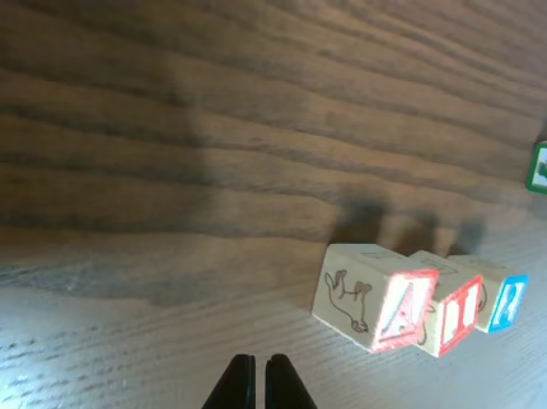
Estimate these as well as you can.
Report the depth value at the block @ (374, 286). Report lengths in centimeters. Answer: 13.9
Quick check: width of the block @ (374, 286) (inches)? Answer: 1.6
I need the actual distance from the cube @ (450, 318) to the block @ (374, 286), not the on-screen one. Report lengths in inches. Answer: 2.0
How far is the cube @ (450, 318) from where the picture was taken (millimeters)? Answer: 167
